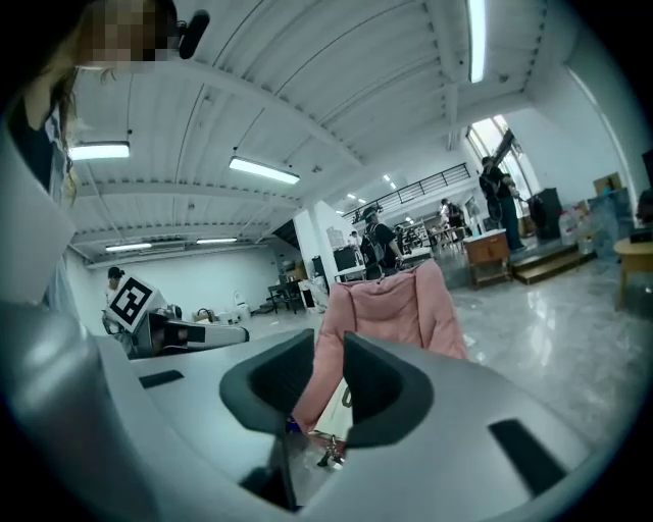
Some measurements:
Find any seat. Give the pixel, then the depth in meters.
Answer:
(x=393, y=307), 0.73 m
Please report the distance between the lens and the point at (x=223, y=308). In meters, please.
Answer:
4.06
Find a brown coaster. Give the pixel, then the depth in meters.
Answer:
not visible
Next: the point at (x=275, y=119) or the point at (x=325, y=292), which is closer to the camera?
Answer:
point at (x=275, y=119)
